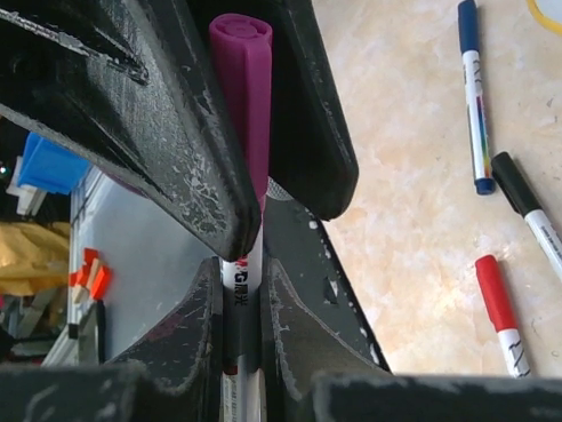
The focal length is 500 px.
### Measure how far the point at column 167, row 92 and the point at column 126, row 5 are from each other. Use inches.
It's about 0.6 in.

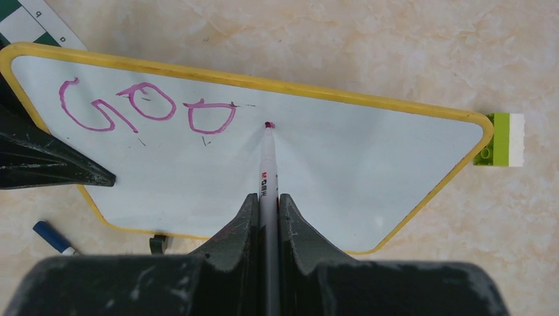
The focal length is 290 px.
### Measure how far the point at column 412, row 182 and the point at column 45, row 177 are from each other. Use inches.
It's about 11.2 in.

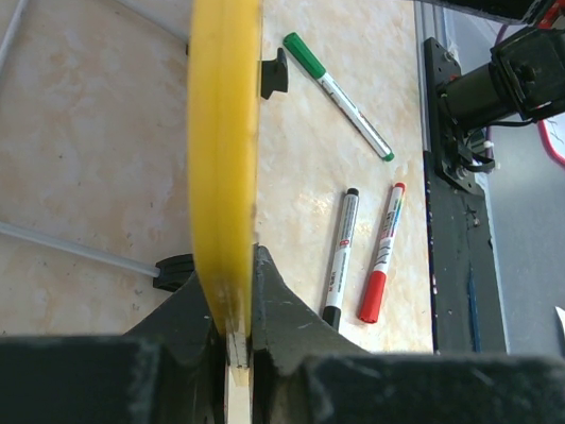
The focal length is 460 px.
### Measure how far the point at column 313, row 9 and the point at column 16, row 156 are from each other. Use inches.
It's about 12.1 in.

